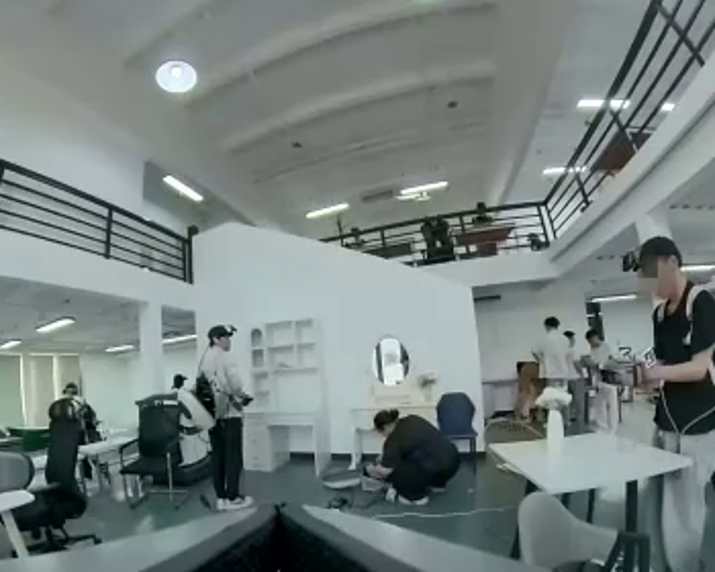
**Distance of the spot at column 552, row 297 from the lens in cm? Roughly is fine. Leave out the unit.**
564

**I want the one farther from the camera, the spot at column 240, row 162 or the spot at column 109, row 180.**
spot at column 240, row 162

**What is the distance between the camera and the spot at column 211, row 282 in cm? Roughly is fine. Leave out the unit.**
434

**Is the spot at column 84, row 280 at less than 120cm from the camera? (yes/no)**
No.

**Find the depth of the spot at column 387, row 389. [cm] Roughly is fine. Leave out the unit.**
357

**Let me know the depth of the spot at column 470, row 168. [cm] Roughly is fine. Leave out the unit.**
775

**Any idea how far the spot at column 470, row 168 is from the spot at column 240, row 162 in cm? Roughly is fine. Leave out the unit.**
547

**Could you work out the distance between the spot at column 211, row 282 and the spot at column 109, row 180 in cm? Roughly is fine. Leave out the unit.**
219

